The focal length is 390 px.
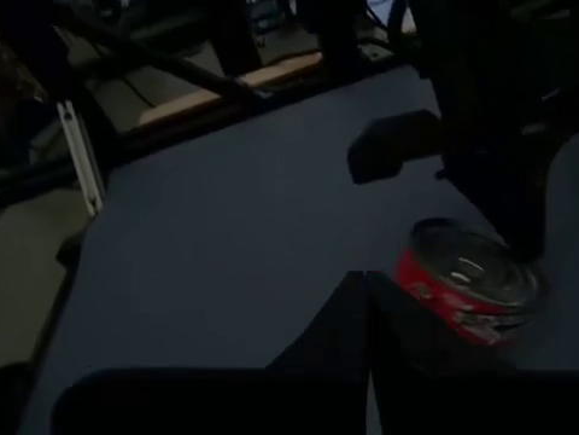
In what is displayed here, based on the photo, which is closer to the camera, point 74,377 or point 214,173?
point 74,377

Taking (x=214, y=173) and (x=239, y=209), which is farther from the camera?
(x=214, y=173)

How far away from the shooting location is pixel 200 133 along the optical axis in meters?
0.60

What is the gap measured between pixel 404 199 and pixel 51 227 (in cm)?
45.4

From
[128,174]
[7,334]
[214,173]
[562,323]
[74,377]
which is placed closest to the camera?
[562,323]

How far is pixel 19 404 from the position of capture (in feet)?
1.09

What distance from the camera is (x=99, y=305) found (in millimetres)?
394

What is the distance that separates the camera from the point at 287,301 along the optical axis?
0.32 meters

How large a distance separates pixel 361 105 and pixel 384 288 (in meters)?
0.46

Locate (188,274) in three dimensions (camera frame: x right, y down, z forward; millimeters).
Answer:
(-95, 55, 384)

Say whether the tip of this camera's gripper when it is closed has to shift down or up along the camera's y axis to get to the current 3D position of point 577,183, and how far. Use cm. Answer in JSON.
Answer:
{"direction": "up", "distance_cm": 4.8}

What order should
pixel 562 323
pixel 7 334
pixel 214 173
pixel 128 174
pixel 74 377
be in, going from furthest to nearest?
pixel 128 174
pixel 214 173
pixel 7 334
pixel 74 377
pixel 562 323

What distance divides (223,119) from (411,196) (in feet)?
1.13

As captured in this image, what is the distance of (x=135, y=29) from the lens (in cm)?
102.5

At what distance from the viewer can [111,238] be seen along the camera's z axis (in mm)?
474

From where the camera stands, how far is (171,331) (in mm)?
338

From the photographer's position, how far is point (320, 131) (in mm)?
503

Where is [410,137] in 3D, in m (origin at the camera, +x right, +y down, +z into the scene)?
(0.068, -0.045, 0.215)

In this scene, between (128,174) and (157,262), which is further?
(128,174)

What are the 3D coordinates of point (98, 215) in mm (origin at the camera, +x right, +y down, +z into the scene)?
(-242, -2, 523)

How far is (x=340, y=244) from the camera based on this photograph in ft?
1.13

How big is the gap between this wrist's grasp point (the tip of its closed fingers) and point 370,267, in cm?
21.2

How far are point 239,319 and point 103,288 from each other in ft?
0.56

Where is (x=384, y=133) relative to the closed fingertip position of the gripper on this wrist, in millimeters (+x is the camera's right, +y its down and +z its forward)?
(32, -66, 106)

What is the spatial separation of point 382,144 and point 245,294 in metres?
0.19

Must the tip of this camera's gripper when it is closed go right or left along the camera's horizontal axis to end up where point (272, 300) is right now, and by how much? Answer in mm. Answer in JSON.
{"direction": "left", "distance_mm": 34}

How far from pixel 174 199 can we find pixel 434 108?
333 mm
